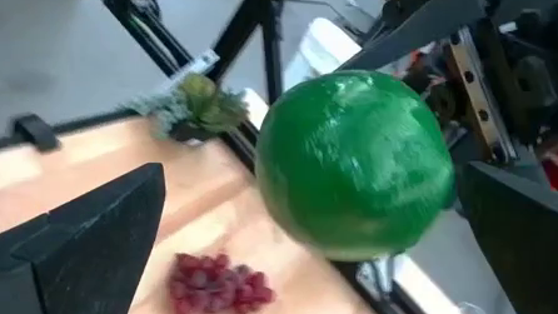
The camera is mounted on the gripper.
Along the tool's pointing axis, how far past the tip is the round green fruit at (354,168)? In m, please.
Approx. 0.009 metres

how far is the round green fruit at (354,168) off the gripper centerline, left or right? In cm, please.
Right 1.4 centimetres

